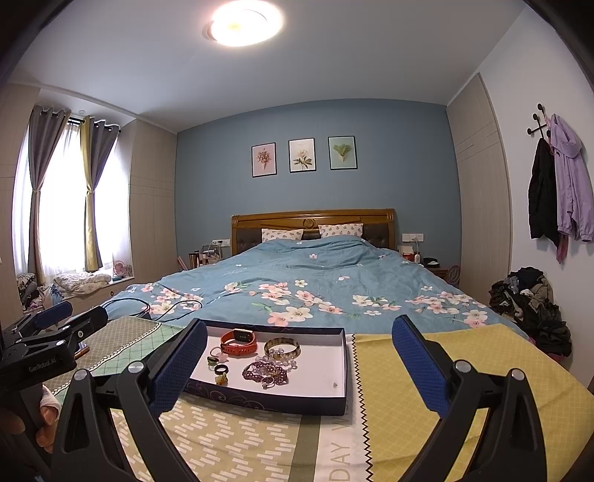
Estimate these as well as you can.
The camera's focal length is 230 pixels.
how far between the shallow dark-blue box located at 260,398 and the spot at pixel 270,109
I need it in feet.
The distance is about 9.7 feet.
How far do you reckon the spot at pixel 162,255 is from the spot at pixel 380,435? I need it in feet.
~9.9 feet
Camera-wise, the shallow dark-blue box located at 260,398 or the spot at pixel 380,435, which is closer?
The closer one is the spot at pixel 380,435.
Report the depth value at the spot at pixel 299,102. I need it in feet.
It's roughly 7.5 feet from the lens.
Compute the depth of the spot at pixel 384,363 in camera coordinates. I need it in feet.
The camera is 1.0 feet from the spot at pixel 384,363.
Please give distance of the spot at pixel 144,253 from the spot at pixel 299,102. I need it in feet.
Around 8.5 feet, point to point.
